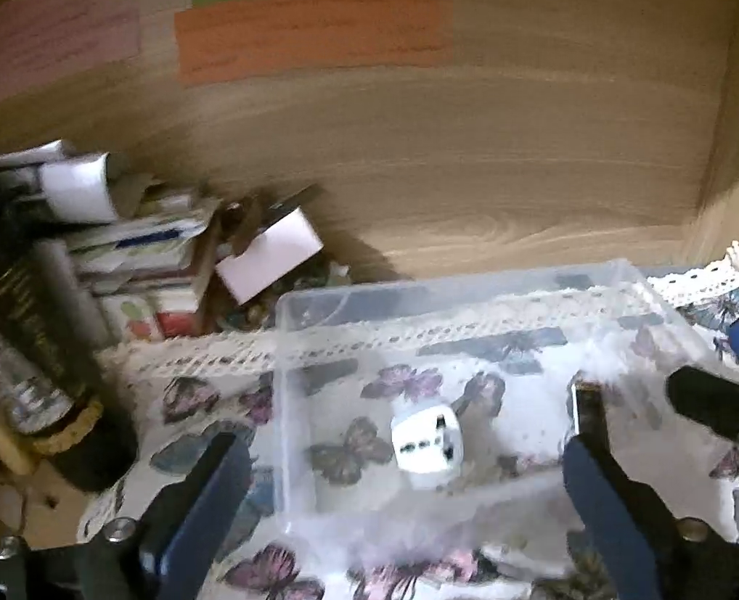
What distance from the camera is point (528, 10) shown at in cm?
28.7

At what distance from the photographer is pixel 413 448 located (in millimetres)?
234

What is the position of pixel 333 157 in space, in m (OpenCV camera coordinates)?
(-0.030, -0.115, 0.347)

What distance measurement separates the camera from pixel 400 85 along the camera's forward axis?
31.8 cm

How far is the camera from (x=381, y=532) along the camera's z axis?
0.17 metres

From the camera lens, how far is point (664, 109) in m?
0.34

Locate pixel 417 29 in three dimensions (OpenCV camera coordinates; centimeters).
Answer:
(3.3, -20.7, 29.3)

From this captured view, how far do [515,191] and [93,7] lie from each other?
39.7cm

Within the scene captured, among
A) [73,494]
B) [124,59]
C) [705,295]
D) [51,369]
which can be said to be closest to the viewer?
[51,369]

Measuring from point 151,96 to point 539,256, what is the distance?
1.273 feet

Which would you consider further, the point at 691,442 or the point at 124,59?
the point at 124,59

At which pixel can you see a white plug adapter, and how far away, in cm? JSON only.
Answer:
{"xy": [426, 442], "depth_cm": 23.3}

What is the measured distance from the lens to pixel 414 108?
1.088 feet

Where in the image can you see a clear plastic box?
(290, 408)

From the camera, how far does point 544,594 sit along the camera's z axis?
0.597 feet

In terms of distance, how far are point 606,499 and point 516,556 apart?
159 millimetres

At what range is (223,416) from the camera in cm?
28.4

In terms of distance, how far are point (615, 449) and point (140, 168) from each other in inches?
16.25

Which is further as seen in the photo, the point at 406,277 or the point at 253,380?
the point at 406,277
